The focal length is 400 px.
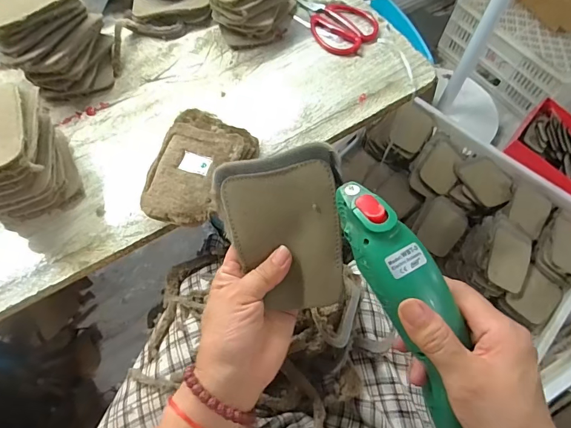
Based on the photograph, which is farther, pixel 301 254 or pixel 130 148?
pixel 130 148

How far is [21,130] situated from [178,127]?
0.162 meters

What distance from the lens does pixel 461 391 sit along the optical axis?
0.225 meters

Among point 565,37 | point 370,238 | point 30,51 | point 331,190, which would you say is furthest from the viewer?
point 565,37

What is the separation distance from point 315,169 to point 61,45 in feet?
1.395

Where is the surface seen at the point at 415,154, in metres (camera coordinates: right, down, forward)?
(0.322, -0.147, 0.980)

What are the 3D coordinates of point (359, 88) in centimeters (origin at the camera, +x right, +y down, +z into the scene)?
(10.9, -18.2, 58.4)

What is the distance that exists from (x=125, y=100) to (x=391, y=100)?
1.239 feet

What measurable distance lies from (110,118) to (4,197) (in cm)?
18.4

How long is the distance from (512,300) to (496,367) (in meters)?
0.678

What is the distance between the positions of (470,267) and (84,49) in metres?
0.789

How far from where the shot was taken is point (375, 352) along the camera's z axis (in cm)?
43.8

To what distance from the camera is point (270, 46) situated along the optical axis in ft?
2.049

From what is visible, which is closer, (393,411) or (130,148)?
(393,411)

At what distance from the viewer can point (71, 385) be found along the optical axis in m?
0.848

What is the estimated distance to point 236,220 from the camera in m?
0.311

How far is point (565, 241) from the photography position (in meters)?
0.831

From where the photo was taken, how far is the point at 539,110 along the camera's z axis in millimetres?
1051

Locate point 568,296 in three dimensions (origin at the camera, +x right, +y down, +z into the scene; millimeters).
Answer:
(578, 169, 798)

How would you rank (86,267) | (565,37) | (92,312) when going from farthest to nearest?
(565,37), (92,312), (86,267)

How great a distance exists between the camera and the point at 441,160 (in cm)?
96.5

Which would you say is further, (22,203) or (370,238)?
(22,203)

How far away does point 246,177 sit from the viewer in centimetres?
30.1
